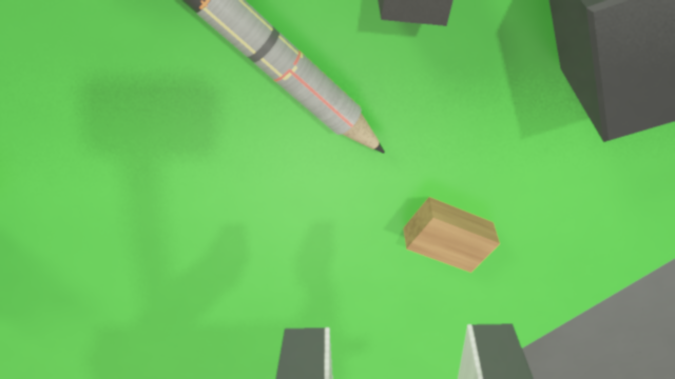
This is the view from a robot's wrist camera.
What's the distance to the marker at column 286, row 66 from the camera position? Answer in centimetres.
The camera is 24 centimeters from the marker at column 286, row 66.

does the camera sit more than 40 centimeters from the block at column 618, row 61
no

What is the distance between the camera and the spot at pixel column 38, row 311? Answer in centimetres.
Maybe 36 centimeters.

